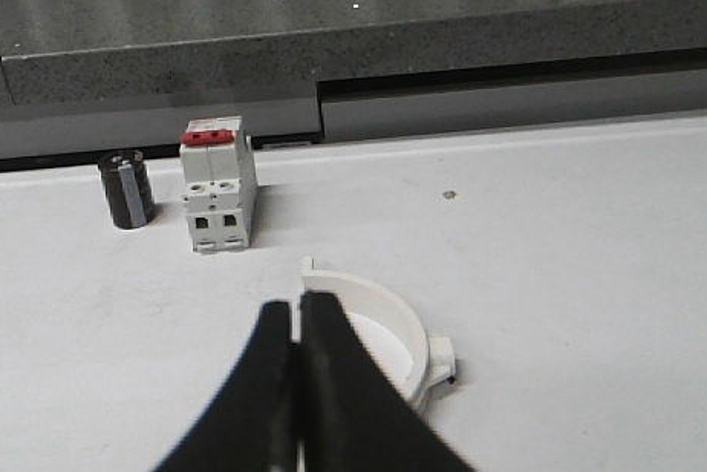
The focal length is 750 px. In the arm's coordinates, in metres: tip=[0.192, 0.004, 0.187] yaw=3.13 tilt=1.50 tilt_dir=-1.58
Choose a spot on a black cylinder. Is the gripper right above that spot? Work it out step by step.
Black cylinder: pixel (121, 167)
Going straight down, the gripper lands: below the picture
Gap right in the picture: about -0.134 m
Gap up in the picture: about 0.351 m
Picture right, in the arm's axes = (cos(yaw), sin(yaw)) = (cos(3.13), sin(3.13)) = (-1.000, 0.012)
Picture up, in the arm's axes = (-sin(yaw), cos(yaw)) = (-0.012, -1.000)
Move = gap right * picture right + gap up * picture up = -0.134 * (-1.000, 0.012) + 0.351 * (-0.012, -1.000) = (0.130, -0.353) m
Target = tip + move = (0.192, 0.004) + (0.130, -0.353) = (0.322, -0.349) m
Distance to move = sqrt(0.130^2 + (-0.353)^2) = 0.376 m
Lined up (within 0.02 m)? 0.376 >= 0.02, so no
